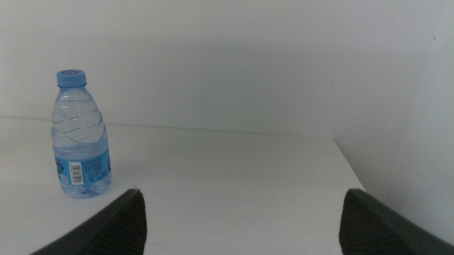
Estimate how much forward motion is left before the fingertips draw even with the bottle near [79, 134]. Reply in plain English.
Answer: Roughly 0.264 meters.
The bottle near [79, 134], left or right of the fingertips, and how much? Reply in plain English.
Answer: Probably 0.186 meters left.
